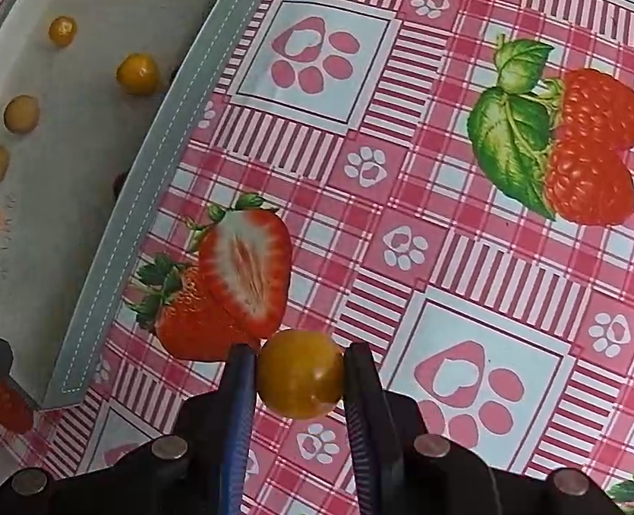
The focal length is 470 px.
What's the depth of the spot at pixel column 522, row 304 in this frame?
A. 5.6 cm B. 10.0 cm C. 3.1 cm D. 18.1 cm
D
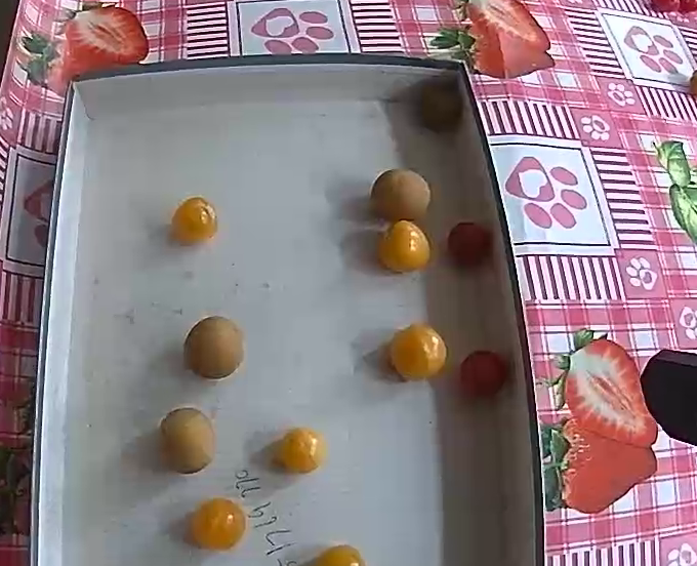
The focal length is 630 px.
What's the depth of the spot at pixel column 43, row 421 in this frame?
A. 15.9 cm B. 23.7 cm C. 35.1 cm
B
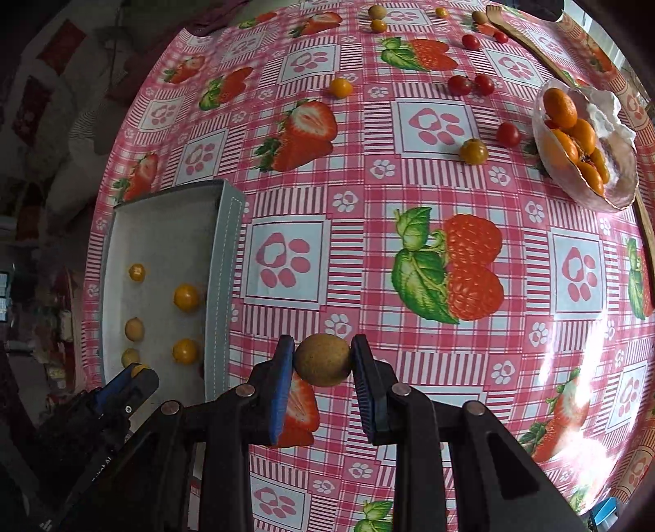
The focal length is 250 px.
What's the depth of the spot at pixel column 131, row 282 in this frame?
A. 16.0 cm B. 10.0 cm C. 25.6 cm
C
